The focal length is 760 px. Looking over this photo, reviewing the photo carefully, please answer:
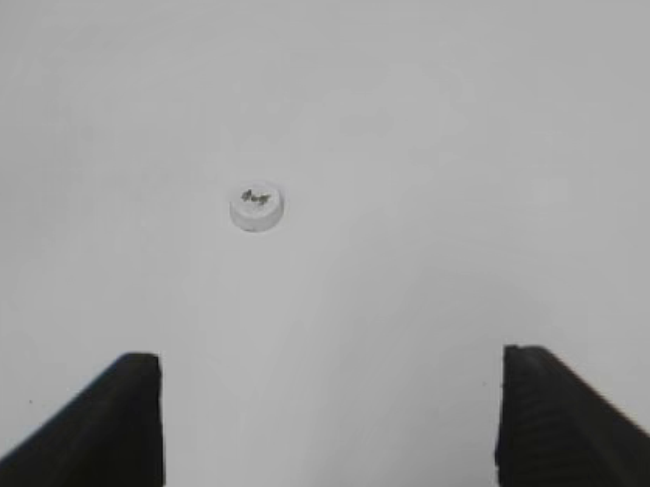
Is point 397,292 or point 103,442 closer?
point 103,442

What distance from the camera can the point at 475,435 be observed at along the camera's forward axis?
1.210 feet

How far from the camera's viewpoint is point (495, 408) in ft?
1.236

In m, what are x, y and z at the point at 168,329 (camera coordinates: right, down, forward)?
(-0.082, 0.045, 0.401)

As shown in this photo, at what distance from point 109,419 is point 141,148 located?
1.308ft

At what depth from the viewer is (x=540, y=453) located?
0.101m

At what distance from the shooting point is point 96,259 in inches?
16.82

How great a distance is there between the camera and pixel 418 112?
49.6 cm

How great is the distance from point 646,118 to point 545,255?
13.7 cm

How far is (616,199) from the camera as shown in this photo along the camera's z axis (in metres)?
0.455

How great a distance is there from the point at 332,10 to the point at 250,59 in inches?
3.09

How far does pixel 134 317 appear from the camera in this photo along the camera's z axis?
40.6 centimetres

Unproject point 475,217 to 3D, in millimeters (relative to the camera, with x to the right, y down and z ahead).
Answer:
(89, -15, 445)

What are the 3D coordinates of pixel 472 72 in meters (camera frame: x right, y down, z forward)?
(0.101, -0.117, 0.519)

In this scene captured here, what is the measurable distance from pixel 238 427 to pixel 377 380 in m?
0.073

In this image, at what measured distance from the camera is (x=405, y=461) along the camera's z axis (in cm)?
36.1

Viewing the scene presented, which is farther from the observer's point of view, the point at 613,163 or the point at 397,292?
the point at 613,163

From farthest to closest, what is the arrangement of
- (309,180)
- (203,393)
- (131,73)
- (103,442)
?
(131,73) → (309,180) → (203,393) → (103,442)

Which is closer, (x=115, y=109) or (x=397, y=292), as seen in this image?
(x=397, y=292)

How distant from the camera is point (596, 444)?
0.288 ft

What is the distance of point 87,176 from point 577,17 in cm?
36.0

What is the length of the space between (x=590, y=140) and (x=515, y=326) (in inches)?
5.95

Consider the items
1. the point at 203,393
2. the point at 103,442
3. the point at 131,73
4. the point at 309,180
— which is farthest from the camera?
the point at 131,73
